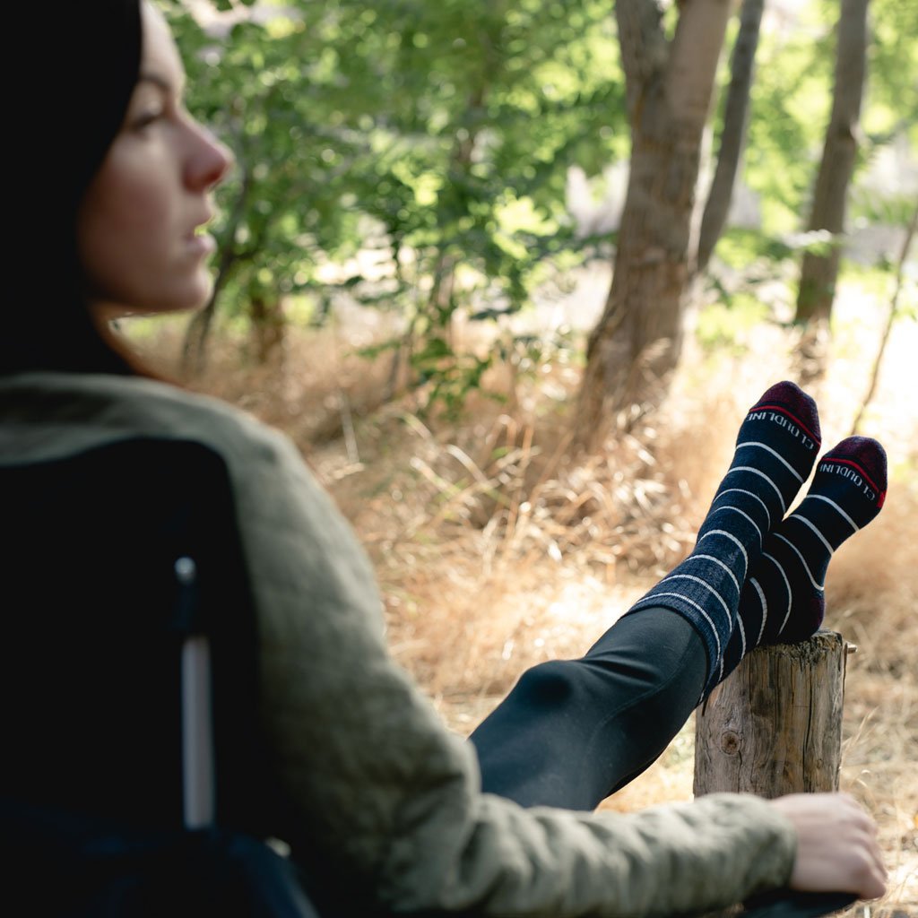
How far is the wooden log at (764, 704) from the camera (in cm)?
202.5
